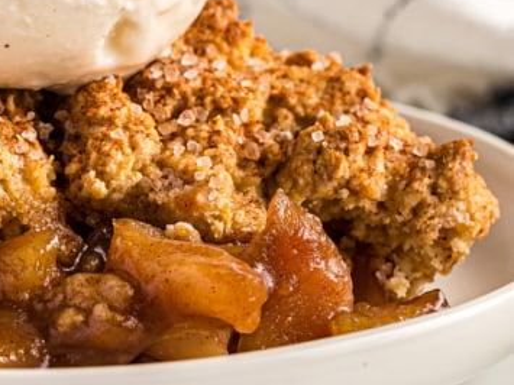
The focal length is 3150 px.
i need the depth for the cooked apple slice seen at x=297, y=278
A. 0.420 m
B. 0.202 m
A

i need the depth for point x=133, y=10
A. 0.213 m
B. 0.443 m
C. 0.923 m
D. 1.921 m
B

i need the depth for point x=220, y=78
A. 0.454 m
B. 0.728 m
A

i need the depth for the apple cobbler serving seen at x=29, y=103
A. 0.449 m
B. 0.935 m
A

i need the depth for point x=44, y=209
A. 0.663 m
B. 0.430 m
B

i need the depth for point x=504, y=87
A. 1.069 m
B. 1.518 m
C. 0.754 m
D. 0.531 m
D

